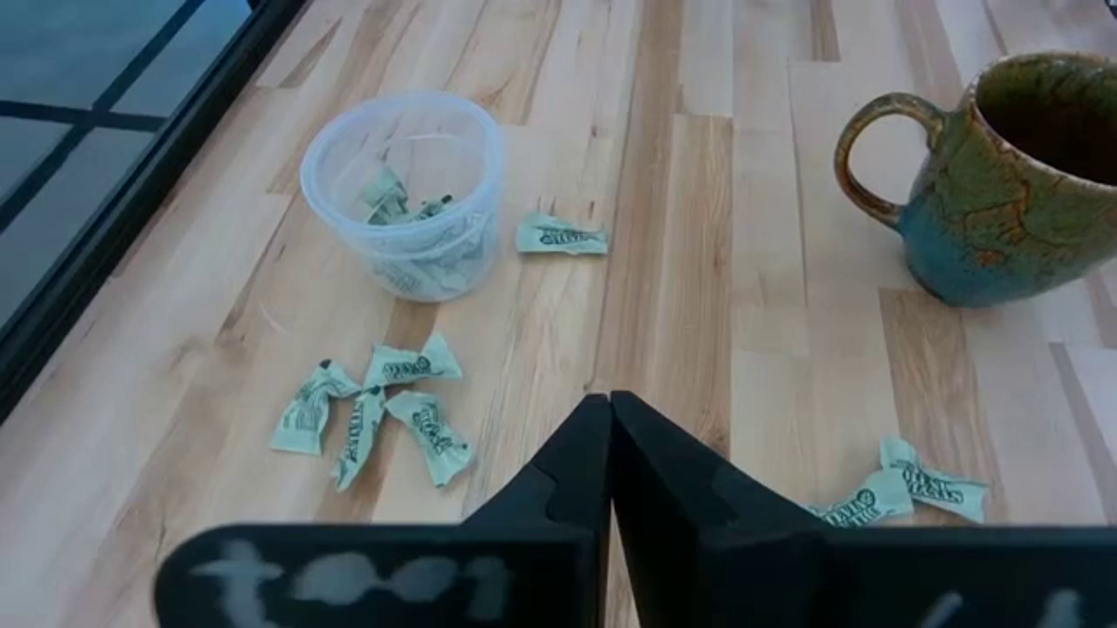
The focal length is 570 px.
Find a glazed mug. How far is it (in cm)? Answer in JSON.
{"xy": [1006, 218], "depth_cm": 25.9}
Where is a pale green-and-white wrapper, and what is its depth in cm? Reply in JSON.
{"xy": [945, 491], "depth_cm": 26.8}
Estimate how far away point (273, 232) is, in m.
0.38
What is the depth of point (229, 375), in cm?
32.3
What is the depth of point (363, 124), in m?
0.31
